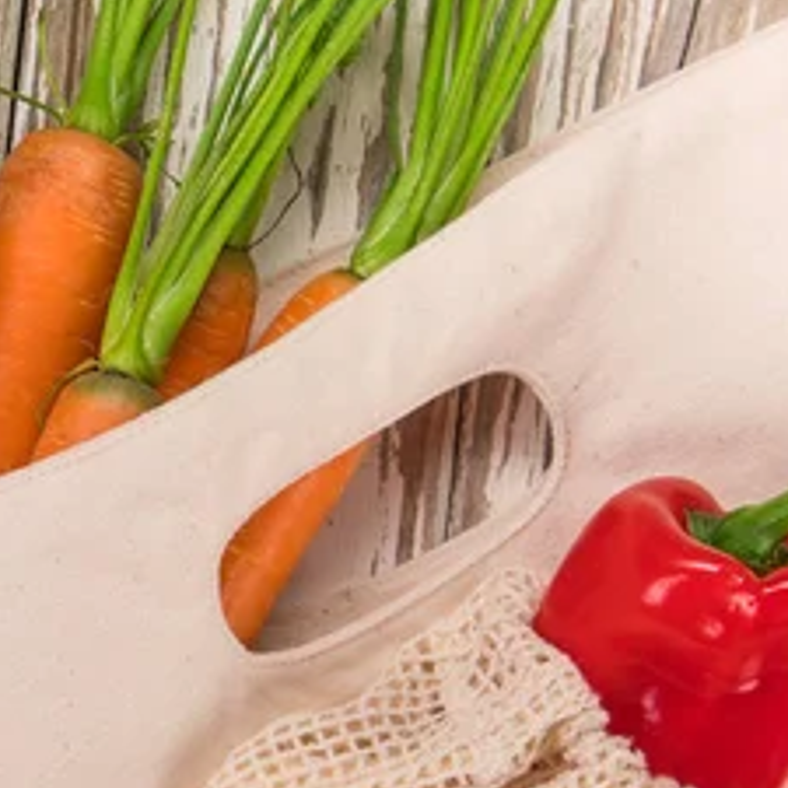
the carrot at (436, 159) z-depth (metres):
0.68
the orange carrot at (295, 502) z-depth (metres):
0.69
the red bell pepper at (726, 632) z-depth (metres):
0.63
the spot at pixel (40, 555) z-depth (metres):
0.66
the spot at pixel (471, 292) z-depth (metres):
0.67
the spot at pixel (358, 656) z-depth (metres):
0.69
